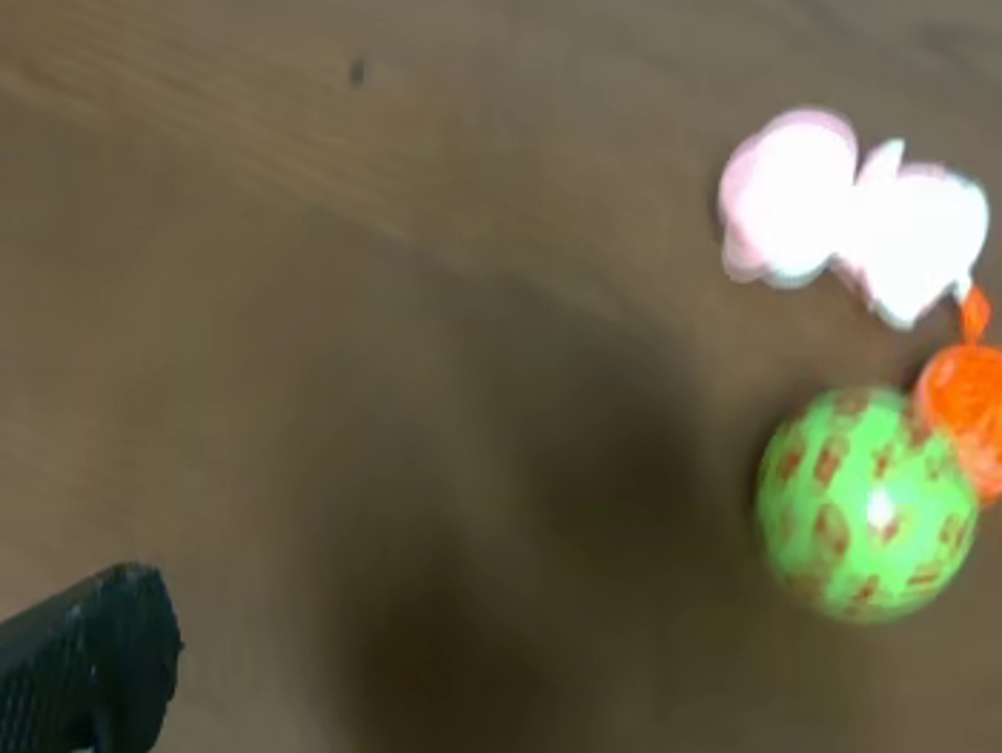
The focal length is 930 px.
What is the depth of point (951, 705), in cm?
28.8
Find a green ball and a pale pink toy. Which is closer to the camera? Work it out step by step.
Green ball: pixel (868, 505), depth ≈ 25.5 cm
Pale pink toy: pixel (894, 224), depth ≈ 35.4 cm
Compare the depths: 25.5 < 35.4
Answer: green ball
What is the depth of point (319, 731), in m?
0.249
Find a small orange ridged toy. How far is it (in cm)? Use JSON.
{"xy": [983, 396], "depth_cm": 32.9}
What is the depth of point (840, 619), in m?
0.296
